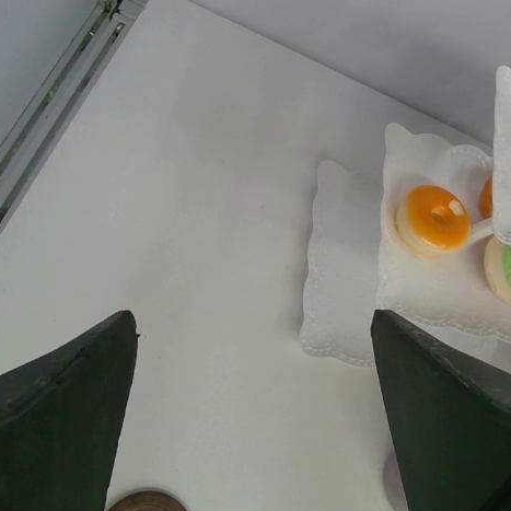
**Question:** If the donut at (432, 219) were slid sideways to the farther side edge of the photo, which edge would it reach, left or right?
A) left B) right
**Answer:** A

**Question:** If this photo were flipped top-to-bottom, on which side would the donut appear, left or right?
A) right B) left
**Answer:** A

